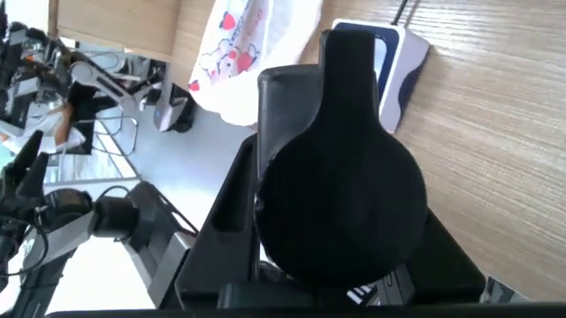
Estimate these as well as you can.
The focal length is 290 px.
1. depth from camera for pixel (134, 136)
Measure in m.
2.933 meters
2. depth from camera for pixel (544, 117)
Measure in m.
0.258 meters
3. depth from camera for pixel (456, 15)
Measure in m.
0.305 meters
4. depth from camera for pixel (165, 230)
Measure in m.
0.538 meters
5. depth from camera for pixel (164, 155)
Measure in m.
2.463 meters
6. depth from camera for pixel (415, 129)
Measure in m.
0.337 meters
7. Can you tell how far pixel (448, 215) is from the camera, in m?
0.313 meters
